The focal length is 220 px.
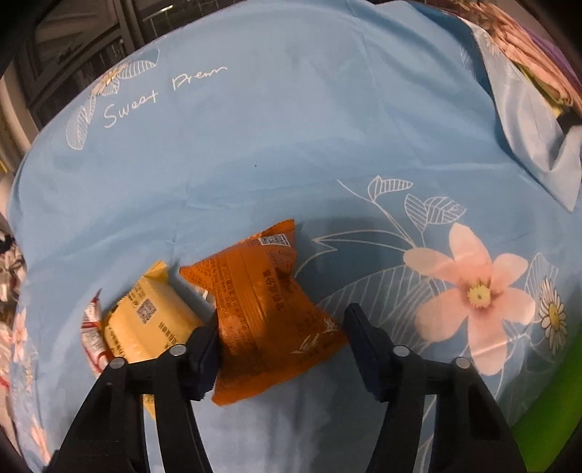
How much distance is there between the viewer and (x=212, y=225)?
0.591 ft

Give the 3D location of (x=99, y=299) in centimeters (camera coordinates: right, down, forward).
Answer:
(-18.4, 4.9, 15.6)

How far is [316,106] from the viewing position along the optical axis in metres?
0.206

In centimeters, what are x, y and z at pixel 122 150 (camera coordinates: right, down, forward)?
(-20.6, -12.2, 20.2)

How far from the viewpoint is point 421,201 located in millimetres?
156

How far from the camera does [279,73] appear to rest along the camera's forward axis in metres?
0.190

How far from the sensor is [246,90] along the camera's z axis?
0.195m

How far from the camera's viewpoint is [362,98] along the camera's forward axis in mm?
204

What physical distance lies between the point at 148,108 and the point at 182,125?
5.7 centimetres

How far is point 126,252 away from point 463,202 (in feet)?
1.050

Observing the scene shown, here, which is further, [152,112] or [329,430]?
[152,112]

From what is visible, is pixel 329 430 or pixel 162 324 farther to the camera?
pixel 162 324

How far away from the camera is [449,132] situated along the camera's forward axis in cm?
20.3

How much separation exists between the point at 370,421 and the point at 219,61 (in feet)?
1.104

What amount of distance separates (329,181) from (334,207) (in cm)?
3.0

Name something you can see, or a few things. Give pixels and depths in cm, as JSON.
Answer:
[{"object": "orange crinkled packet", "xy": [262, 309], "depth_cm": 9.5}]

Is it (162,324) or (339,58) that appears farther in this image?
(339,58)

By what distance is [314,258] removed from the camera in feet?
0.479
